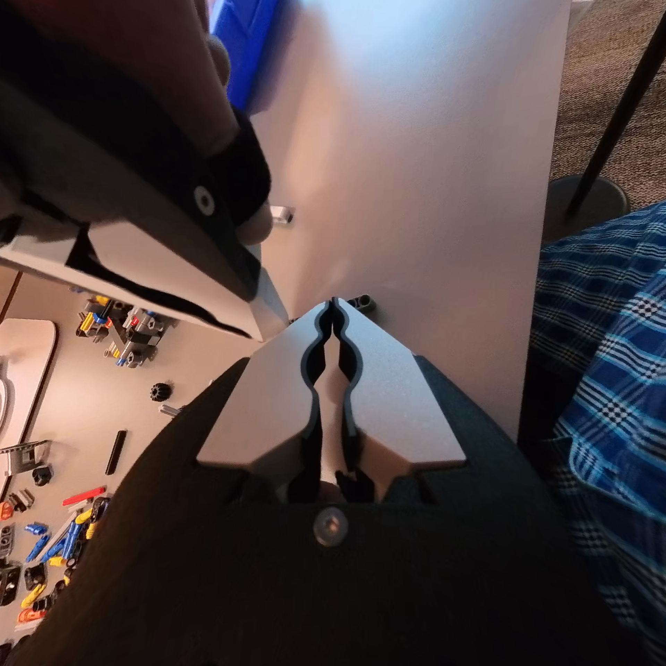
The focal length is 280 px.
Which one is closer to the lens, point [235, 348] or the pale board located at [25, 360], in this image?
Pretty sure it's point [235, 348].
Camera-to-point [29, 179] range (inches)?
1.9 inches, roughly.
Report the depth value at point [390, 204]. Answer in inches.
The depth is 6.4 inches.
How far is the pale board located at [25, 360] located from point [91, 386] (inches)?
Straight line: 5.4 inches.
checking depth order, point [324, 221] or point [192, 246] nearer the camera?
Looks like point [192, 246].
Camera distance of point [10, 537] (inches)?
Looks like 9.5 inches.
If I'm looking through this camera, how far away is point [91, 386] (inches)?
I'd estimate 9.7 inches.
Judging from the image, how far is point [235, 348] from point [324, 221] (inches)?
roughly 4.0 inches
